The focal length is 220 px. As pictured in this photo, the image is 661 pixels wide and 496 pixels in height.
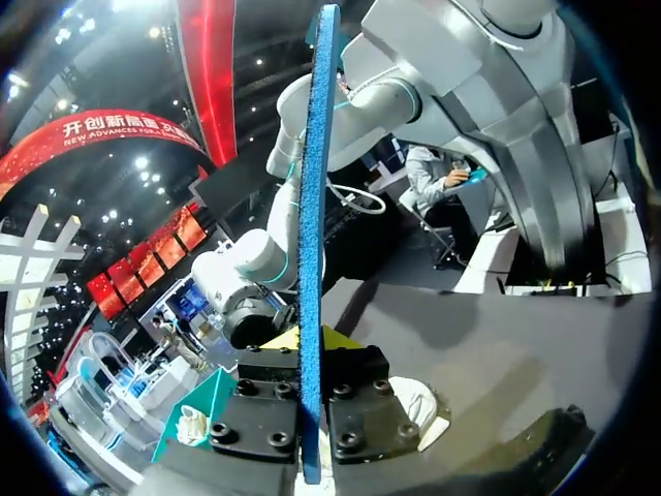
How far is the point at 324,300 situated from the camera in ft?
3.20

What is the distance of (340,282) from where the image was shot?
102.3 cm

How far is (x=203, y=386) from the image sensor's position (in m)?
0.57

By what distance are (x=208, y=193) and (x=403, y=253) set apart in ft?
7.72

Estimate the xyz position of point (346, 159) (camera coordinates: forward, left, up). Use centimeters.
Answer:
(38.2, -4.7, 16.1)

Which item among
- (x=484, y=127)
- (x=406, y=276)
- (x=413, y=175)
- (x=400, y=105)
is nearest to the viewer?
(x=484, y=127)

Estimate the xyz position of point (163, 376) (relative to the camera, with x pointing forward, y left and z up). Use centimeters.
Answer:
(306.2, 329.8, -272.7)

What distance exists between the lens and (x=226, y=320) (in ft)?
0.97

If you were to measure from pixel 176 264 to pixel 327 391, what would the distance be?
22.317ft

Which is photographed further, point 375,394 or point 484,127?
point 484,127

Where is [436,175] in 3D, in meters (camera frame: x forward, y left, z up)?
(1.267, -0.770, 0.477)

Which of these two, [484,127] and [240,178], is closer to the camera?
[484,127]

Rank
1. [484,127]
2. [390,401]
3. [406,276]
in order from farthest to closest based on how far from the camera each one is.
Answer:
[406,276], [484,127], [390,401]

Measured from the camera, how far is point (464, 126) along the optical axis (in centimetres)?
35.3

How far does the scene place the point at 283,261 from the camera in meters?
0.50

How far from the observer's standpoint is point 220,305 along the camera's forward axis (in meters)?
0.37

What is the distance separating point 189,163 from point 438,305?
6475mm

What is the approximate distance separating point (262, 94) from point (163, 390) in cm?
756.9

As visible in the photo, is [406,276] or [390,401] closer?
[390,401]

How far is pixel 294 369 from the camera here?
0.248 feet

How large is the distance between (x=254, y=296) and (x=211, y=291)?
0.09 meters

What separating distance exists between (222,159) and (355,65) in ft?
18.54

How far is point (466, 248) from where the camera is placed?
1.36 metres
